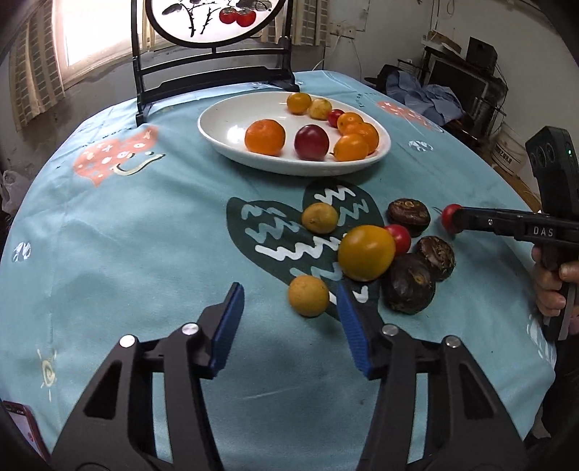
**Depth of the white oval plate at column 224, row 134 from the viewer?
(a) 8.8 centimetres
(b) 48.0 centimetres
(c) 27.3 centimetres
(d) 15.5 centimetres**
(c)

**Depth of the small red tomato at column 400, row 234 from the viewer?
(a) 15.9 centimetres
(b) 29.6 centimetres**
(a)

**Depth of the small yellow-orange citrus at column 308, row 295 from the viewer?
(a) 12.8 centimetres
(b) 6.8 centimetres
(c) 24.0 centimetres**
(a)

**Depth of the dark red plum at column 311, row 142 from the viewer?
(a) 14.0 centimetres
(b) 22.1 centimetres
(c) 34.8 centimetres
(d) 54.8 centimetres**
(b)

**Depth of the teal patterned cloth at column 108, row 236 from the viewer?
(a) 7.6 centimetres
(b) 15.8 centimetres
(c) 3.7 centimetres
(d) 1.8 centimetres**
(b)

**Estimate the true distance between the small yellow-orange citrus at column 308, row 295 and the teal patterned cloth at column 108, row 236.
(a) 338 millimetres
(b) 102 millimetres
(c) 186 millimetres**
(c)

